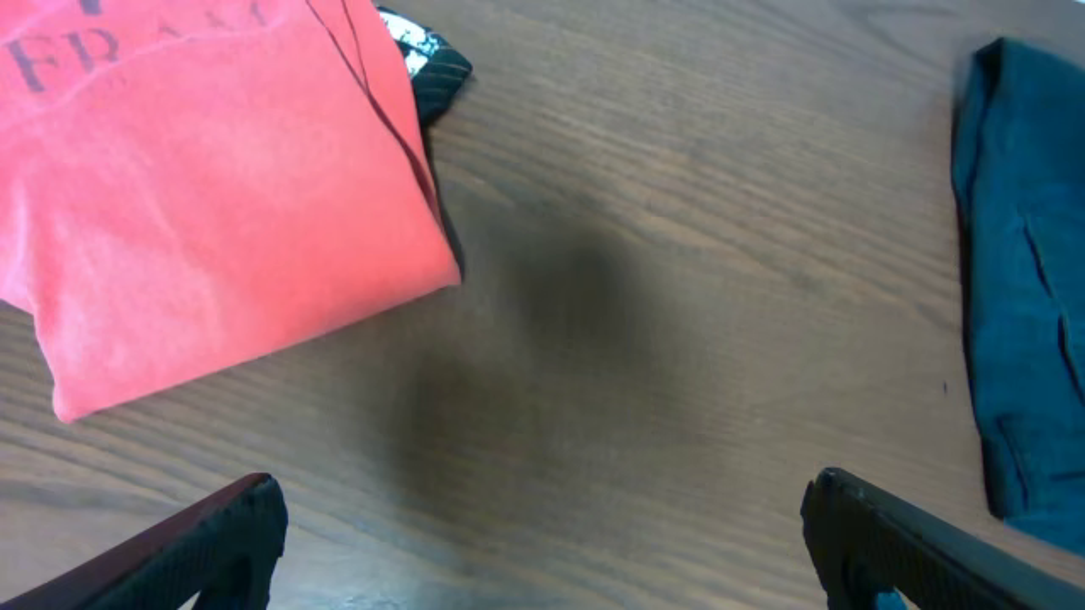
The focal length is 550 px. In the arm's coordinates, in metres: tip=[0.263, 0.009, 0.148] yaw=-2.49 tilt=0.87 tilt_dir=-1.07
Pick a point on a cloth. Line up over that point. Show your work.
Cloth: at (1019, 146)
Where the gripper would land: (477, 523)
Gap right in the image ≈ 0.343 m
Gap up in the image ≈ 0.238 m
Image right, in the arm's axes = (cos(yaw), sin(yaw)) = (cos(-2.49), sin(-2.49)) = (-0.795, -0.606)
Image up, in the arm's axes = (-sin(yaw), cos(yaw)) = (0.606, -0.795)
Move = gap right · image right + gap up · image up = 0.343 · (-0.795, -0.606) + 0.238 · (0.606, -0.795) = (-0.128, -0.397) m
Target = tip + move = (0.263, 0.009) + (-0.128, -0.397) = (0.135, -0.388) m
Distance to move = √((-0.128)² + (-0.397)²) = 0.417 m
Lined up before moving (within 0.02 m)? 0.417 ≥ 0.02, so no
